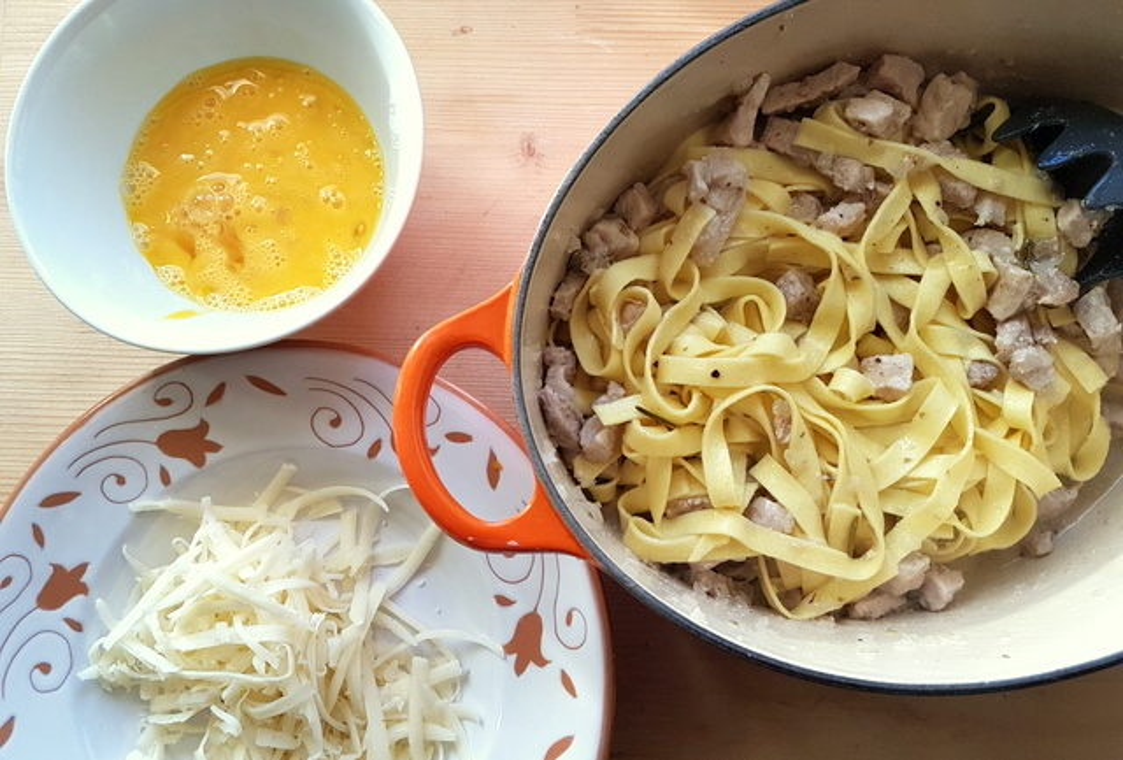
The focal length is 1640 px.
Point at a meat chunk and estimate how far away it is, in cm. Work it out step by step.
Pixel: (720, 197)
Edge pixels: (708, 265), (720, 151)
Size in the image = √((720 − 708)² + (265 − 151)²) = 115 px
True size ≈ 4.7 cm
Depth = focal length × true size ÷ size in the image = 1640 × 4.7 ÷ 115 = 67.0 cm
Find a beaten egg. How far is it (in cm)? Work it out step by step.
Pixel: (253, 185)
Edge pixels: (141, 251), (365, 118)
Size in the image = √((365 − 141)² + (251 − 118)²) = 261 px
True size ≈ 10.8 cm
Depth = focal length × true size ÷ size in the image = 1640 × 10.8 ÷ 261 = 67.9 cm
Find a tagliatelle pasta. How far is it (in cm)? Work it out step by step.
Pixel: (813, 383)
Edge pixels: (586, 425), (1076, 341)
Size in the image = √((1076 − 586)² + (425 − 341)²) = 497 px
True size ≈ 20.5 cm
Depth = focal length × true size ÷ size in the image = 1640 × 20.5 ÷ 497 = 67.6 cm
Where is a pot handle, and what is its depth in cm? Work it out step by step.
Pixel: (422, 462)
Edge pixels: (439, 325), (499, 550)
Size in the image = √((499 − 439)² + (550 − 325)²) = 233 px
True size ≈ 8.6 cm
Depth = focal length × true size ÷ size in the image = 1640 × 8.6 ÷ 233 = 60.5 cm
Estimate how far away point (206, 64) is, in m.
0.690
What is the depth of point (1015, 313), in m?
0.679
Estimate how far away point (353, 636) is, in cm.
67.5
